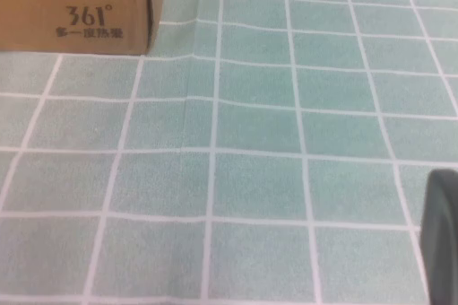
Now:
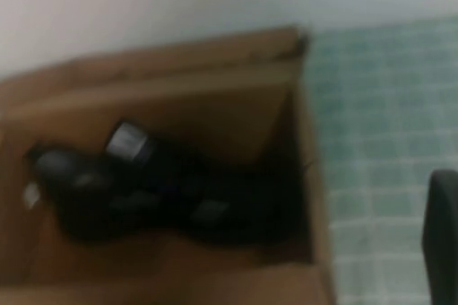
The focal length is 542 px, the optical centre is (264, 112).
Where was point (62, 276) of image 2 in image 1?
out of view
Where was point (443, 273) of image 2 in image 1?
on the gripper
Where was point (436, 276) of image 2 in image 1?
on the gripper
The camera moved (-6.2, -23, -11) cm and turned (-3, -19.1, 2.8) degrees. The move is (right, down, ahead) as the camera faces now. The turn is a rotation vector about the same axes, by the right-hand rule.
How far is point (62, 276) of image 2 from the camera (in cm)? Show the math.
Same point in image 1: out of view, so can't triangulate
Depth ≈ 54.8 cm
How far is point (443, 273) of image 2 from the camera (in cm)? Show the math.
Same point in image 1: it moves with the camera, so can't triangulate
Depth ≈ 10.4 cm
